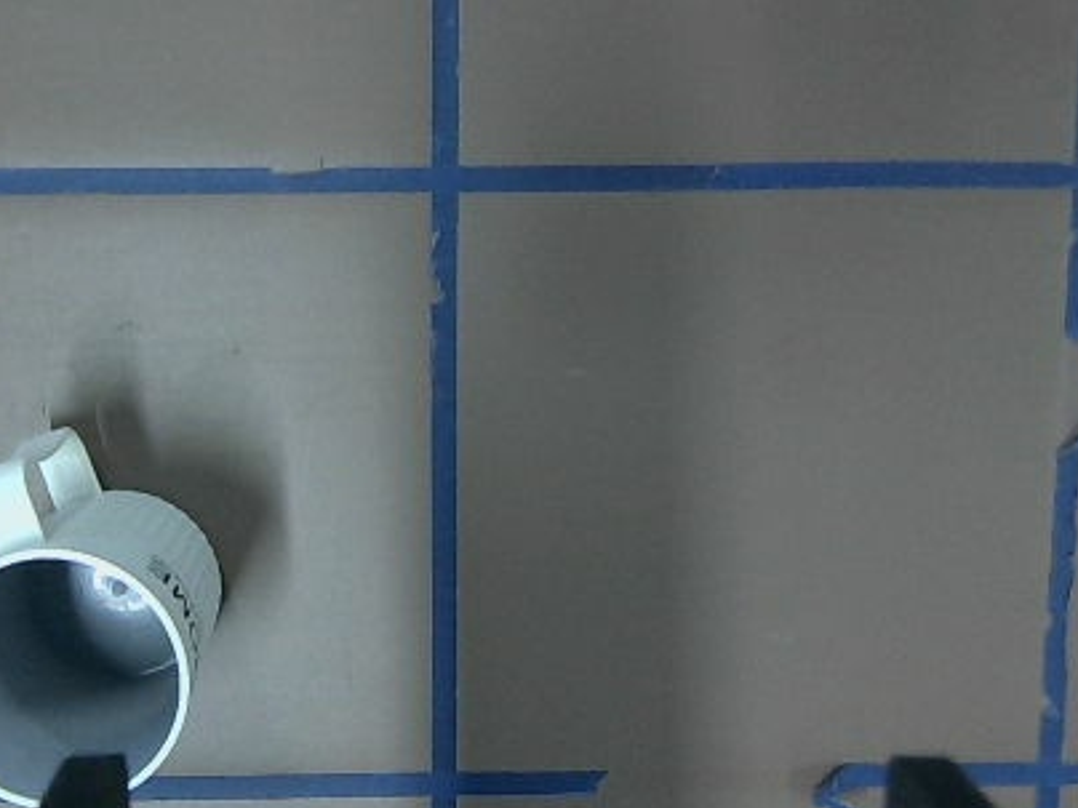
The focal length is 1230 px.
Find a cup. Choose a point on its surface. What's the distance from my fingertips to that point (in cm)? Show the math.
Where the fingertips would meet: pixel (497, 785), depth ≈ 16.0 cm
Cup: pixel (60, 652), depth ≈ 44.9 cm
Ahead = object depth - fingertip depth = 44.9 - 16.0 = 28.9 cm
Right of the fingertips ≈ -13.8 cm
Down from the fingertips ≈ 5.6 cm
Distance = √(ahead² + right² + down²) = √(28.9² + (-13.8)² + 5.6²) = 32.5 cm
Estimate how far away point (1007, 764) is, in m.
0.478
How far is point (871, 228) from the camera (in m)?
0.447
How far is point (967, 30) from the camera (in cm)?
43.8
